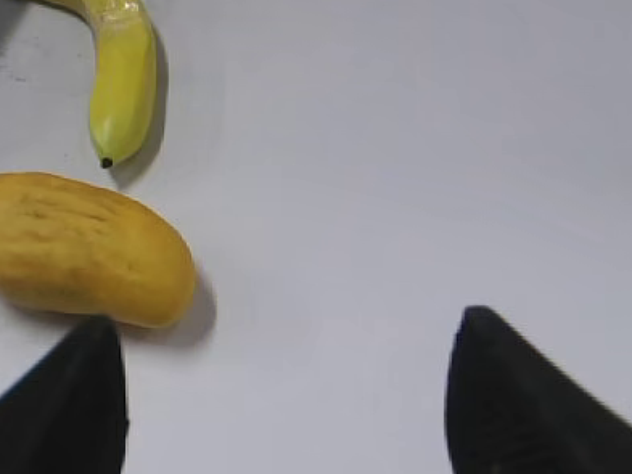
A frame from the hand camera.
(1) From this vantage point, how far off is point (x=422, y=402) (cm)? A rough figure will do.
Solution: 34 centimetres.
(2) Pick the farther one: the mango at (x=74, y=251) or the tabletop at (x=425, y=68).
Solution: The tabletop.
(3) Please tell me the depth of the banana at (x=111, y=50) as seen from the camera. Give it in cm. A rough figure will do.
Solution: 42 centimetres.
